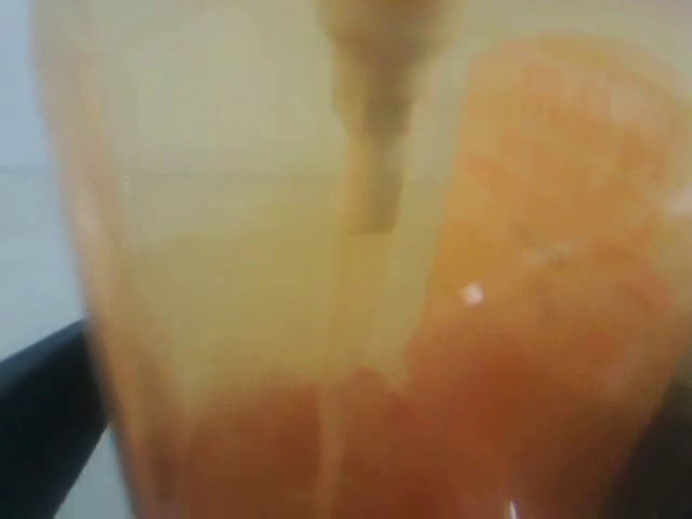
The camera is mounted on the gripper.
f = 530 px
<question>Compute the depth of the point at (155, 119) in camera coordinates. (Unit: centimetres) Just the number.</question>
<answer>44</answer>
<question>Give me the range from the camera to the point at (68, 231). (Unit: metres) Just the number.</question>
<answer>0.38</answer>
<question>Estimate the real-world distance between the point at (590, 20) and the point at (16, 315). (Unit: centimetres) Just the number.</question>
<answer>47</answer>
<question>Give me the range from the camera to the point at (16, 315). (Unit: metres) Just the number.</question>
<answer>0.30</answer>
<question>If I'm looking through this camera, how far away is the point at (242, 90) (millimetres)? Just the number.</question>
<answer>434</answer>
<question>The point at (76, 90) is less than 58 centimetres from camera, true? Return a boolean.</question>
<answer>True</answer>
